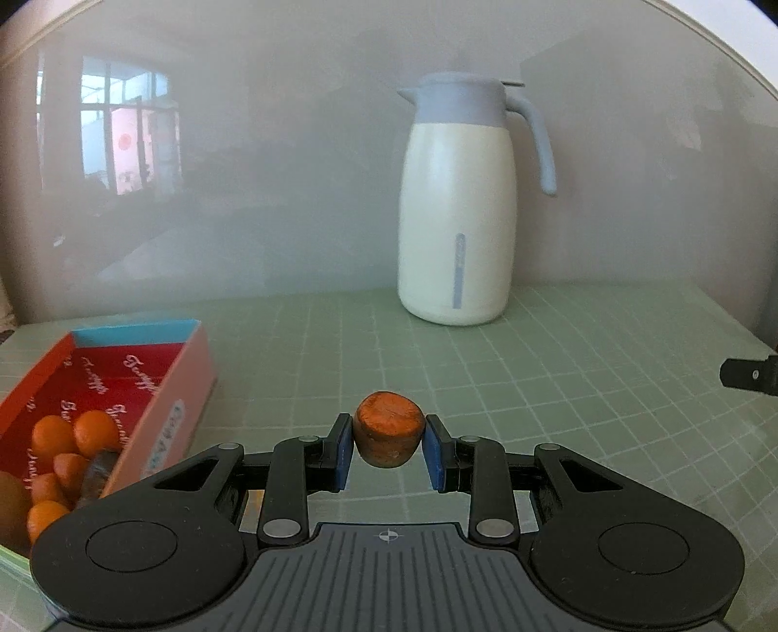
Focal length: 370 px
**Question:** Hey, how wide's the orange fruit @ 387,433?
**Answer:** about 0.027 m

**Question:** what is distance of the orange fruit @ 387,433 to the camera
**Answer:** about 0.131 m

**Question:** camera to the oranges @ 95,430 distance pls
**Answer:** about 0.190 m

